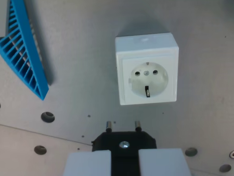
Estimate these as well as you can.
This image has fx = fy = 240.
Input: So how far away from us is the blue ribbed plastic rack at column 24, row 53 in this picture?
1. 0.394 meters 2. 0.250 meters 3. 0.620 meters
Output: 2. 0.250 meters
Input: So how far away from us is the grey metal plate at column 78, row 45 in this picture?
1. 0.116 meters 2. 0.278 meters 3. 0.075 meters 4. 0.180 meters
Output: 2. 0.278 meters
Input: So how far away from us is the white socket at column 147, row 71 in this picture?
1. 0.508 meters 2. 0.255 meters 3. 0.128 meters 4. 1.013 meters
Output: 2. 0.255 meters
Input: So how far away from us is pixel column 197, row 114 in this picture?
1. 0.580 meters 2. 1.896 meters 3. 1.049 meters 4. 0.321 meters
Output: 4. 0.321 meters
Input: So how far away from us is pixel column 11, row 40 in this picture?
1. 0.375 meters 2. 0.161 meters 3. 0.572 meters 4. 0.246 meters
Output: 4. 0.246 meters
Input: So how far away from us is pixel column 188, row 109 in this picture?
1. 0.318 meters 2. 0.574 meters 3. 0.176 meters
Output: 1. 0.318 meters
